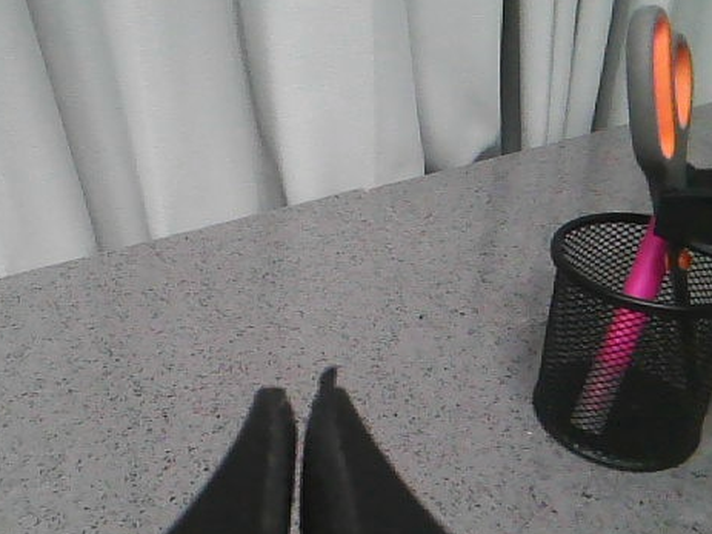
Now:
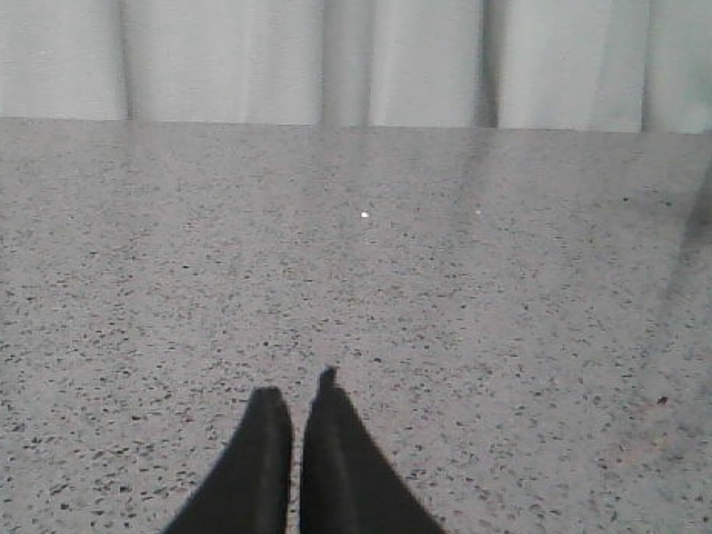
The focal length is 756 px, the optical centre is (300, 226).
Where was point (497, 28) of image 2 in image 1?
[265, 105]
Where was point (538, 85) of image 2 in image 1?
[319, 155]
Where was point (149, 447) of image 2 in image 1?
out of view
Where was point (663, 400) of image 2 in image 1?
out of view
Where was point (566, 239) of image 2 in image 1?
[373, 415]
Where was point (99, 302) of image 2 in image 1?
out of view
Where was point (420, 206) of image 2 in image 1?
[219, 395]
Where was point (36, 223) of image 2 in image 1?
out of view
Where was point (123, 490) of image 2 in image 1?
out of view
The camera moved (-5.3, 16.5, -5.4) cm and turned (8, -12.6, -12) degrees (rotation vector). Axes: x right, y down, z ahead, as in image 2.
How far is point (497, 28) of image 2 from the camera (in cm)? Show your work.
Same point in image 1: (265, 105)
Lens distortion: small
With the camera's turn undone = (265, 105) rotated by (-8, 12.6, 12) degrees = (446, 223)
Disparity in y = 223 - 28 = 195 px
Pixels from centre = 223 - 226 = -3 px
Depth = (focal length * move down - pixels from centre * move ahead) / disparity = (756 * 16.5 - (-3) * (-5.4)) / 195 = (12474 - 16.2) / 195 = 12457.8 / 195 = 63.9 cm
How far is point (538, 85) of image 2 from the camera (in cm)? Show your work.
Same point in image 1: (319, 155)
Lens distortion: small
With the camera's turn undone = (319, 155) rotated by (-8, 12.6, 12) degrees = (492, 283)
Disparity in y = 283 - 85 = 198 px
Pixels from centre = 283 - 226 = 57 px
Depth = (focal length * move down - pixels from centre * move ahead) / disparity = (756 * 16.5 - 57 * (-5.4)) / 198 = (12474 - (-307.8)) / 198 = 12781.8 / 198 = 64.6 cm
